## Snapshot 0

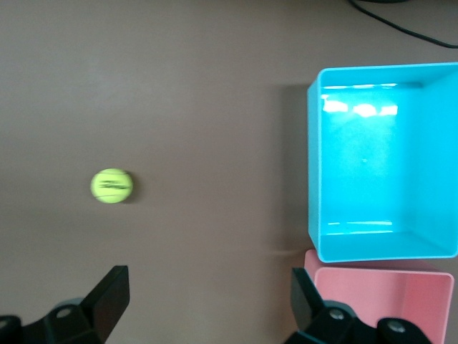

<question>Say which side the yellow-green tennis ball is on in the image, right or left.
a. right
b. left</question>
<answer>b</answer>
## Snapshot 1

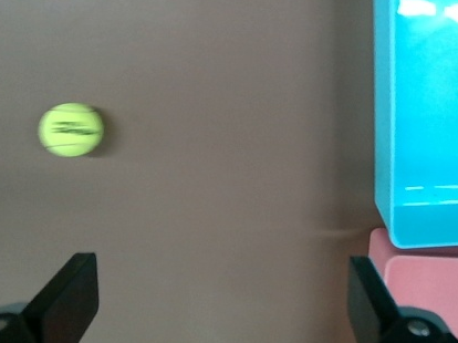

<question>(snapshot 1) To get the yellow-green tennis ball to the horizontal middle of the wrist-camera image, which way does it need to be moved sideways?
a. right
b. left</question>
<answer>a</answer>
